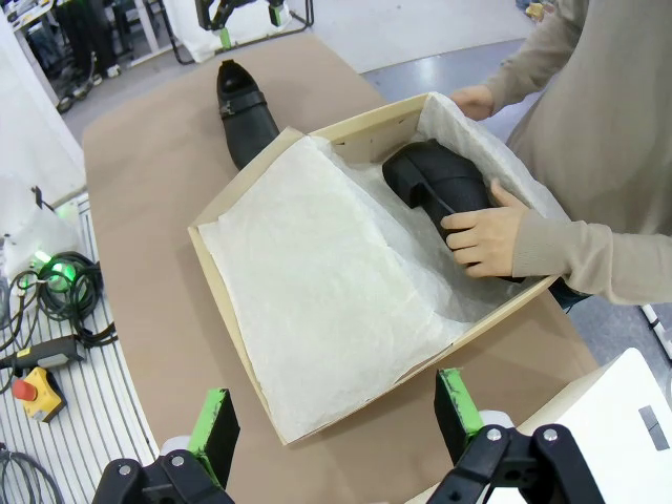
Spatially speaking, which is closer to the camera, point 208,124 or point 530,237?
point 530,237

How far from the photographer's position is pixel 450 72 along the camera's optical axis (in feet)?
6.09

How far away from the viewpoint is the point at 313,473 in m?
0.42

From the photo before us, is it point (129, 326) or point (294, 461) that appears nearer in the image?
point (294, 461)

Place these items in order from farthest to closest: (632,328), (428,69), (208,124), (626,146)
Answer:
(428,69), (632,328), (208,124), (626,146)

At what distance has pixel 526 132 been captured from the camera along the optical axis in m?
0.53

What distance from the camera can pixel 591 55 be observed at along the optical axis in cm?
34.5

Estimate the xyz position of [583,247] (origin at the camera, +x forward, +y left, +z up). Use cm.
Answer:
(34.0, -26.4, 1.8)

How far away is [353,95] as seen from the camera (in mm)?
677

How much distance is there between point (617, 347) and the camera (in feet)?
3.70

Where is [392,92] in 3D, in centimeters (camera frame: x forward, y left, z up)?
(182.7, -32.0, 88.4)

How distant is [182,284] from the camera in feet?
1.84

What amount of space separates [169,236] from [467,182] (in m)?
0.47

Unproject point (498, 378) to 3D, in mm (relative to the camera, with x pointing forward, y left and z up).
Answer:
(430, -208, -142)

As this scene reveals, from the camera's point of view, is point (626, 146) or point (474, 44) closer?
point (626, 146)

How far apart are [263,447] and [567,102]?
605 mm

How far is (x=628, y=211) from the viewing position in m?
0.38

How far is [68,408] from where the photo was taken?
53.7cm

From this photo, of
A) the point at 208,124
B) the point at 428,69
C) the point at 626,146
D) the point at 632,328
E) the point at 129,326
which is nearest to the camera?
the point at 626,146

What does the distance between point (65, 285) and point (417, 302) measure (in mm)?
646

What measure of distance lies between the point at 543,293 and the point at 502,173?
0.580ft

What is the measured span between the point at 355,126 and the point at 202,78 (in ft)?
1.76

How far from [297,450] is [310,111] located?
0.57 metres
